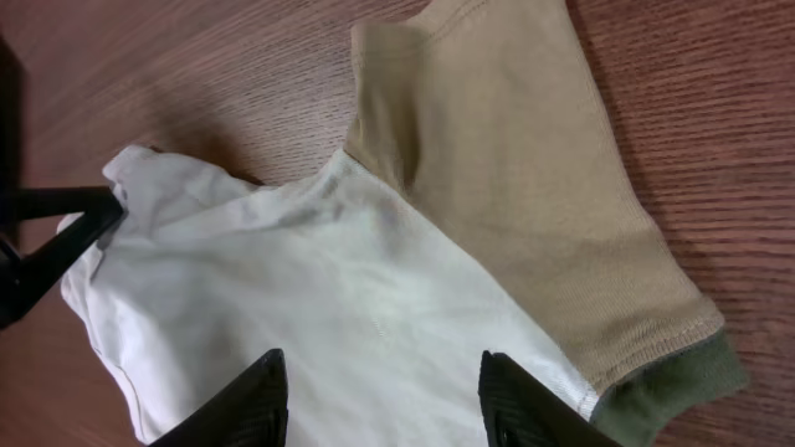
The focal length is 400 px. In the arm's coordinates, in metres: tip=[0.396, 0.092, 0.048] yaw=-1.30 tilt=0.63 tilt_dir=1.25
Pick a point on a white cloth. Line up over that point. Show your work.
White cloth: at (304, 267)
Going straight down, the gripper lands at: (477, 307)
Gap right in the image ≈ -0.084 m
Gap up in the image ≈ 0.005 m
Image right, in the arm's axes = (cos(yaw), sin(yaw)) = (cos(-1.30), sin(-1.30)) = (0.267, -0.964)
Image up, in the arm's axes = (-sin(yaw), cos(yaw)) = (0.964, 0.267)
Move = gap right × image right + gap up × image up = -0.084 × (0.267, -0.964) + 0.005 × (0.964, 0.267) = (-0.018, 0.082) m
Goal = tip + move = (0.396, 0.092) + (-0.018, 0.082) = (0.378, 0.174) m
Length of the move = √((-0.018)² + 0.082²) = 0.084 m
Lined up to begin with (within 0.02 m)? 0.084 ≥ 0.02, so no
